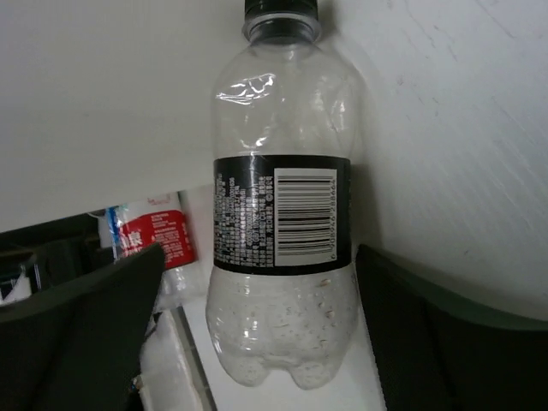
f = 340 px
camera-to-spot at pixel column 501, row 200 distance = 10 centimeters
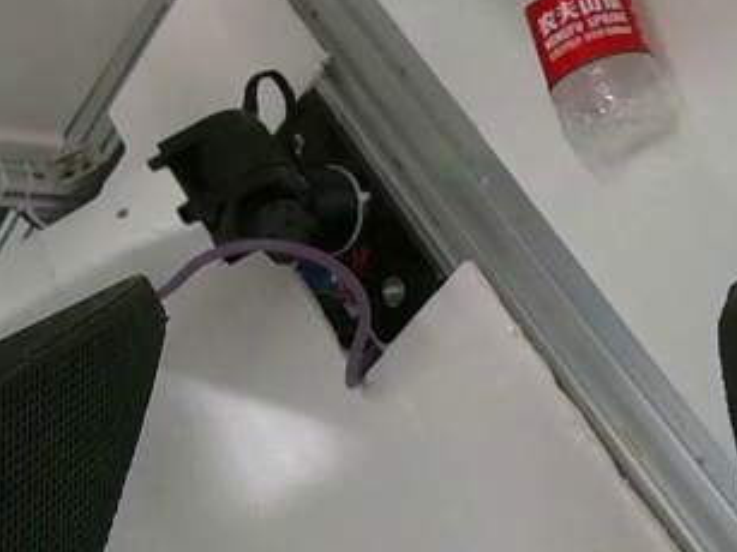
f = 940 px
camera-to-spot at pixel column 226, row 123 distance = 60 centimeters
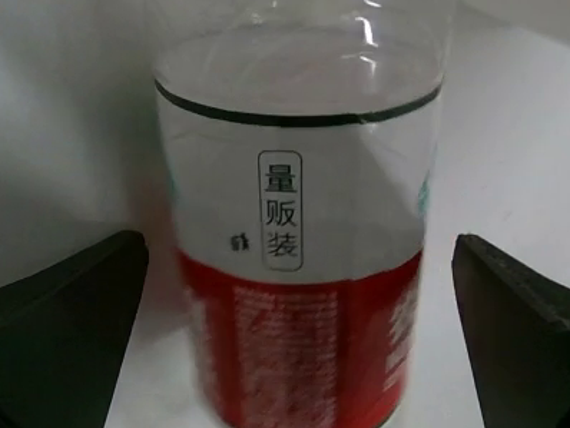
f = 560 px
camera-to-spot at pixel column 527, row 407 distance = 9 centimeters
